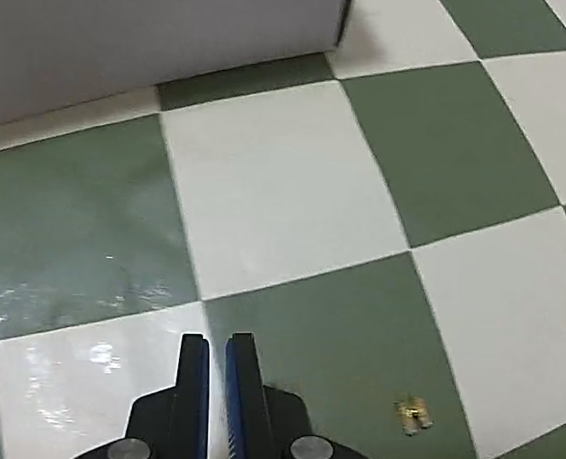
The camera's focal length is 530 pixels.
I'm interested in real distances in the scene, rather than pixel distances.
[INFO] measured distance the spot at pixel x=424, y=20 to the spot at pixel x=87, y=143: 6.6 in.
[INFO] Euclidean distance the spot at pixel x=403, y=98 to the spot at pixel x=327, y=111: 1.4 in.
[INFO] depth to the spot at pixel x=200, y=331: 6.5 in.
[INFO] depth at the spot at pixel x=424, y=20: 9.3 in.
